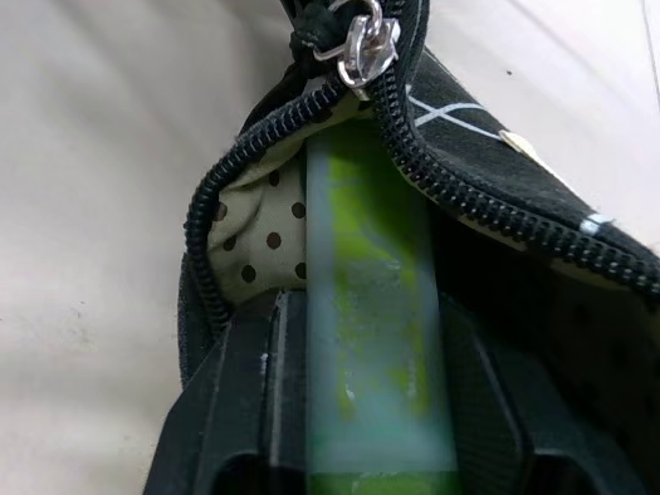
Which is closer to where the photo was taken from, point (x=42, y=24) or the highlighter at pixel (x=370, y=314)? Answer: the highlighter at pixel (x=370, y=314)
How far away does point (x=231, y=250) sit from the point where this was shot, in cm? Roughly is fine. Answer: 9 centimetres
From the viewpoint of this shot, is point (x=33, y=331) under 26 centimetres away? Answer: yes
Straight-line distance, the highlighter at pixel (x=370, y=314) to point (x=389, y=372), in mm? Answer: 9 millimetres
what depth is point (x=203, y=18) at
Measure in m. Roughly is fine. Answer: 0.18 metres
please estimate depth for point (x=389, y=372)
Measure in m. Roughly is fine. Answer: 0.08 metres
